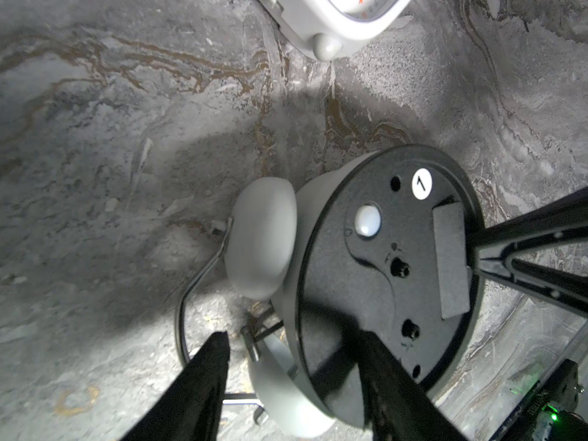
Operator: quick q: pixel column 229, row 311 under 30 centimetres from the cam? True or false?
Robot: True.
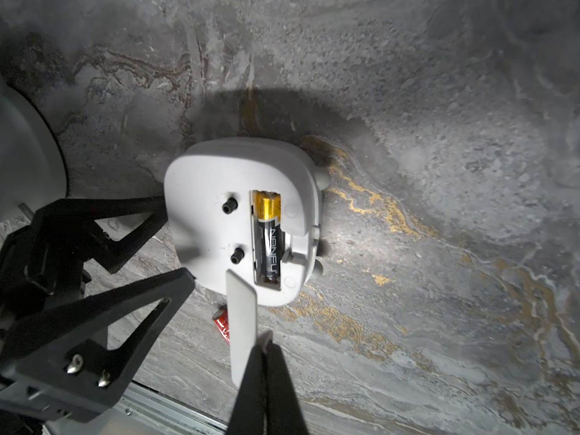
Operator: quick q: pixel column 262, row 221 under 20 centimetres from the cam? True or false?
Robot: True.
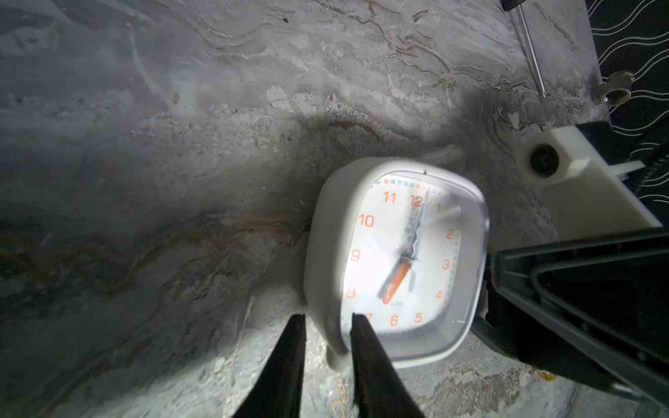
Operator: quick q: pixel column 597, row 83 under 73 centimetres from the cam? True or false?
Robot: True.
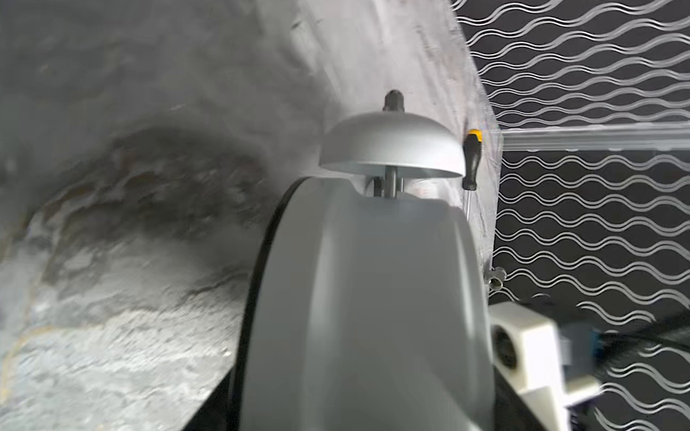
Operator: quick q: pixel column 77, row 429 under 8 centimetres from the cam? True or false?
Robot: False.
